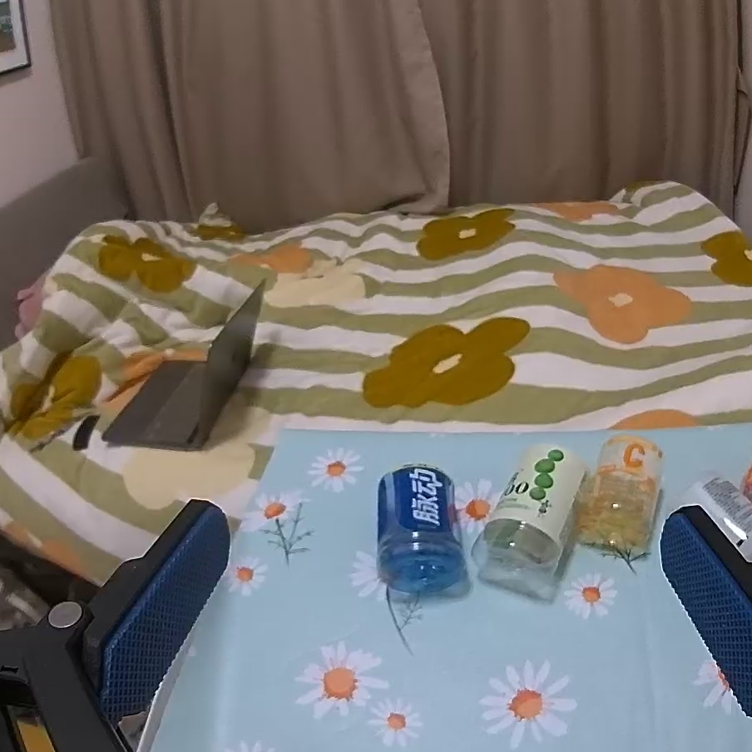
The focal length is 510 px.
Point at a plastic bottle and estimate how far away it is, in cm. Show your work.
Location: (518, 550)
Edge pixels: (495, 505), (570, 529)
Size in the image = √((570 − 495)² + (529 − 505)²) = 79 px
Physical size ≈ 5.9 cm
Depth = focal length × physical size ÷ size in the image = 510 × 5.9 ÷ 79 = 38.1 cm
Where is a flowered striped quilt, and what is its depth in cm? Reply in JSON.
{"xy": [634, 309], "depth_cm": 100.4}
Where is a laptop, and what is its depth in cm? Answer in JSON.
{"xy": [181, 400], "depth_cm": 88.5}
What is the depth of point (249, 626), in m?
0.349
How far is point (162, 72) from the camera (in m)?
1.290
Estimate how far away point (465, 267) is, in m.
1.195
